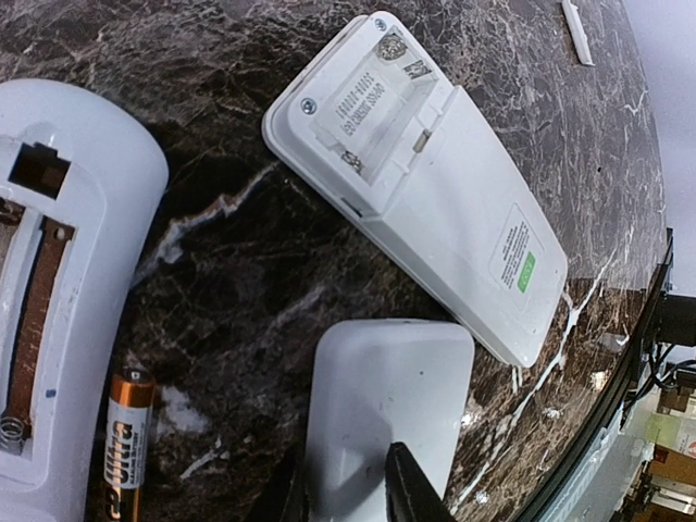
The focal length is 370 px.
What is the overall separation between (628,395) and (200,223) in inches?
18.56

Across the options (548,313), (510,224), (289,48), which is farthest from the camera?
(548,313)

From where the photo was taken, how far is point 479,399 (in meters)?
0.145

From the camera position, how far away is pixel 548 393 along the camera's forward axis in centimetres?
18.6

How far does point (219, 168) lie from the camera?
0.083 metres

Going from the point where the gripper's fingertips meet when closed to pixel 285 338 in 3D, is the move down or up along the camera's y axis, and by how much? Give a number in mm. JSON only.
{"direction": "up", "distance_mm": 34}

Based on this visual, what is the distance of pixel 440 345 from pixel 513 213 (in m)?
0.053

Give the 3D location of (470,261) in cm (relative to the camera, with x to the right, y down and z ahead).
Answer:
(3.9, 0.0, 10.7)

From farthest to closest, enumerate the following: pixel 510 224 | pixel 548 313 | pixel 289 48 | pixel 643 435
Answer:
1. pixel 643 435
2. pixel 548 313
3. pixel 510 224
4. pixel 289 48

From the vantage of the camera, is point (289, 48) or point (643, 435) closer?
point (289, 48)

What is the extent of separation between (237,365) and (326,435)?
0.093ft

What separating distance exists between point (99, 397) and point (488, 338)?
0.395 feet

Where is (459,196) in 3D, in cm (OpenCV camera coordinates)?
(3.5, -1.9, 10.3)

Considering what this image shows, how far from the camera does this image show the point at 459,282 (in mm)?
105

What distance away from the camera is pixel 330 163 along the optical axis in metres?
0.082

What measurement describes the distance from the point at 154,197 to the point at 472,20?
0.477 ft

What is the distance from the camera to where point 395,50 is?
0.314 ft

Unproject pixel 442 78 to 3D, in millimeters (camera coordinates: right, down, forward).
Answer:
(31, -55, 100)

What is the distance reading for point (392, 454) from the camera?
84 millimetres

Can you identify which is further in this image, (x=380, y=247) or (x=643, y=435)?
(x=643, y=435)

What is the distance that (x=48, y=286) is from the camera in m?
0.055

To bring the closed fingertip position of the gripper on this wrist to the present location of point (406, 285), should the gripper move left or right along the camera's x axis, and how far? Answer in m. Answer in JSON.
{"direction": "right", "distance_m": 0.019}

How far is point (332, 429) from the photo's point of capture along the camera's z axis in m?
0.086

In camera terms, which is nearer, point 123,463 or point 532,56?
point 123,463

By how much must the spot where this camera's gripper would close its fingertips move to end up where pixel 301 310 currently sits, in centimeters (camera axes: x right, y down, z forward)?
(-1.2, -4.1, 0.5)

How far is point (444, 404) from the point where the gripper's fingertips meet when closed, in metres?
0.034

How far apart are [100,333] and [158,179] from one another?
0.031 metres
